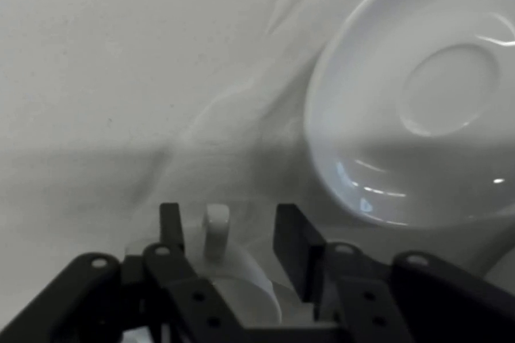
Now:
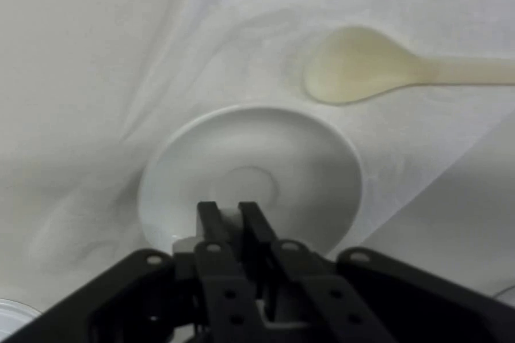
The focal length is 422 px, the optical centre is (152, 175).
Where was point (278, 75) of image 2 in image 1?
out of view
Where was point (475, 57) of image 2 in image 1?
out of view
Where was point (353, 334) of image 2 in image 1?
on the gripper
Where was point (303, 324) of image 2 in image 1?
on the gripper
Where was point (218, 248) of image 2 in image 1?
on the gripper
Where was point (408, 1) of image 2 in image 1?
out of view
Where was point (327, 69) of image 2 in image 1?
out of view
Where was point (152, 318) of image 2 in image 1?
on the gripper
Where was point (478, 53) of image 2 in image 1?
out of view
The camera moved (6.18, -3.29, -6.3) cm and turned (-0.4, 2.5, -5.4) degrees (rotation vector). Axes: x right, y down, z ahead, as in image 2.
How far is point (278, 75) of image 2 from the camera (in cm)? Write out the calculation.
In image 1: out of view, so can't triangulate
Depth ≈ 20.4 cm
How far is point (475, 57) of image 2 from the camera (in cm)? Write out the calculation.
In image 1: out of view, so can't triangulate
Depth ≈ 19.5 cm
